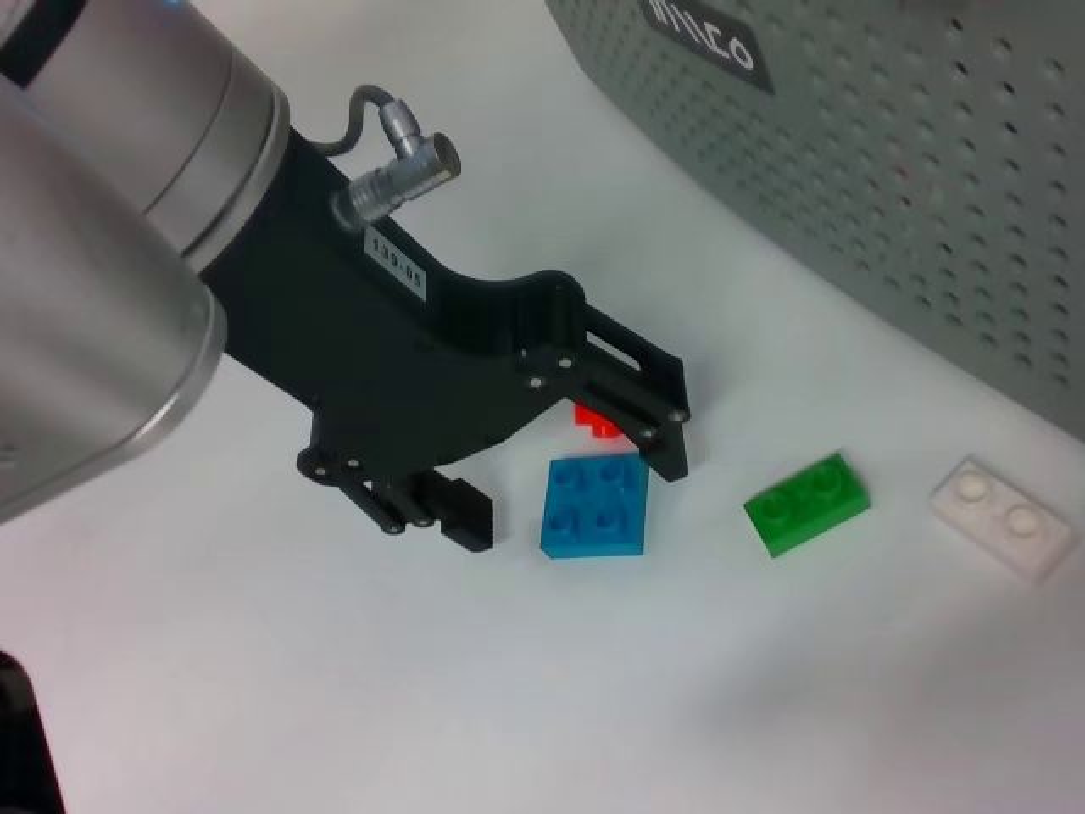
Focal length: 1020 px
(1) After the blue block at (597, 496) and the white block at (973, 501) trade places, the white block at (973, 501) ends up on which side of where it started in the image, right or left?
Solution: left
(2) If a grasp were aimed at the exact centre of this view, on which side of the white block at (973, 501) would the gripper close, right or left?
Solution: left
